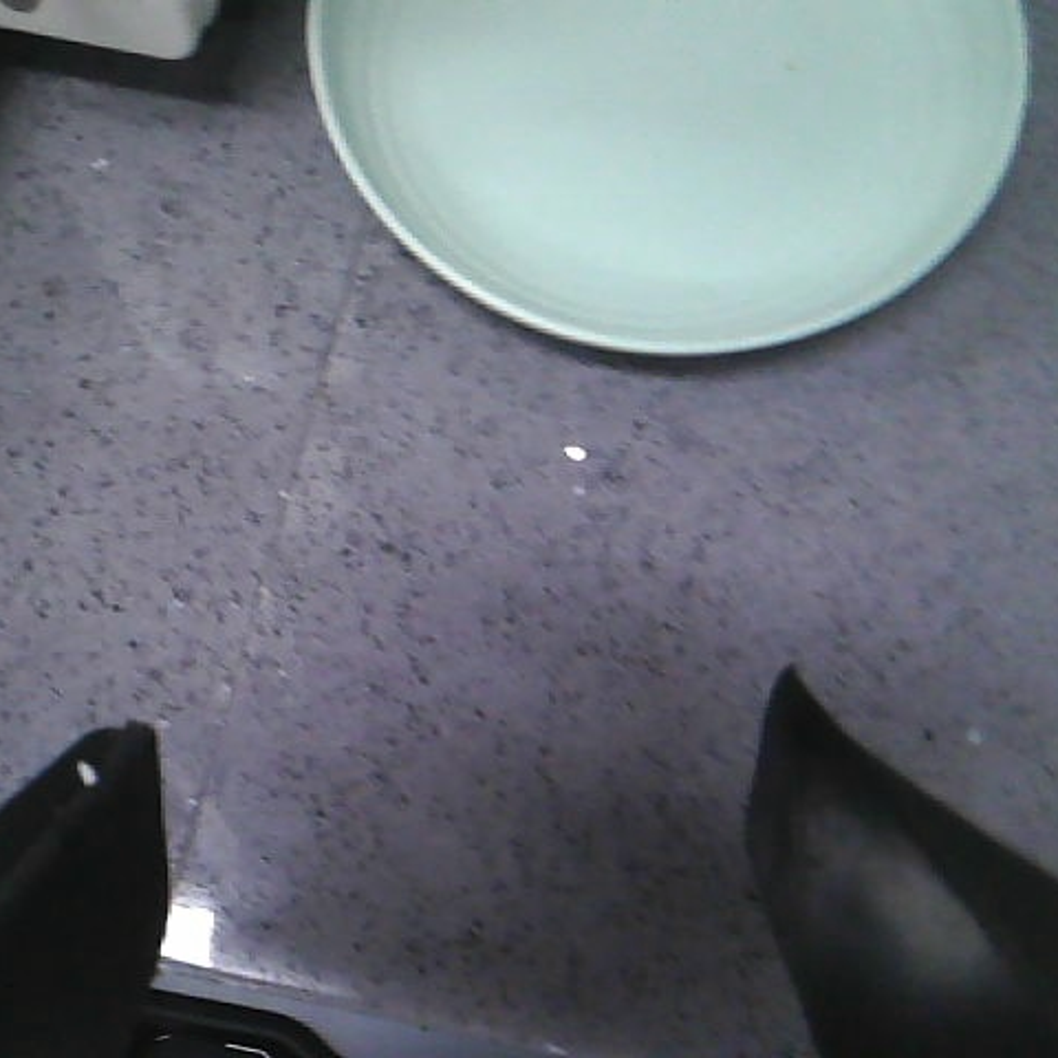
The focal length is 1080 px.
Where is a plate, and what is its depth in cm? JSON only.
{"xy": [673, 177], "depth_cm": 31.5}
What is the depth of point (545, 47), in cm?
32.6
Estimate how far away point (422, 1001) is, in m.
0.255
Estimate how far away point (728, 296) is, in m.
0.300
